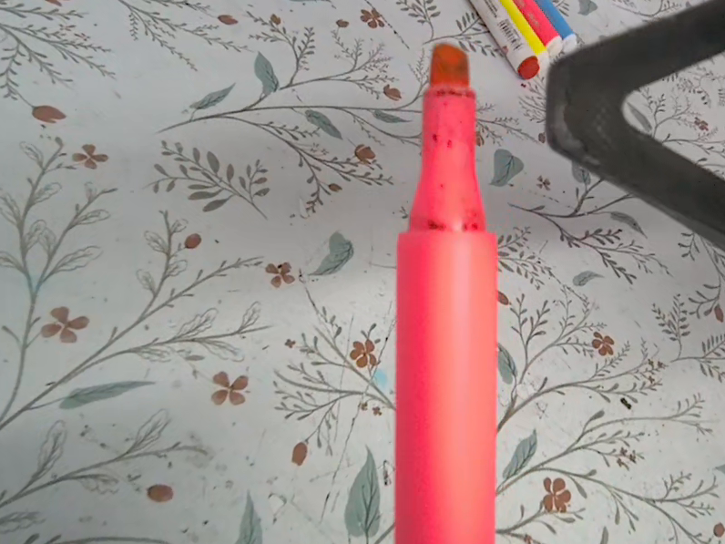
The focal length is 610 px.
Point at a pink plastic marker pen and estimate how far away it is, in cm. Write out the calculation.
Pixel: (444, 453)
Edge pixels: (395, 433), (494, 434)
Span in pixels = √((494 - 395)² + (434 - 433)²) = 99 px
Real span ≈ 1.4 cm
Distance = focal length × real span / span in pixels = 610 × 1.4 / 99 = 8.6 cm
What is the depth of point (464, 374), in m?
0.087
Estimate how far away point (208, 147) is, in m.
0.292
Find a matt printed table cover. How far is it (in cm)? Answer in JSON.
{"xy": [43, 1], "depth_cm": 29.5}
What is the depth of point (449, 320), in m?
0.087
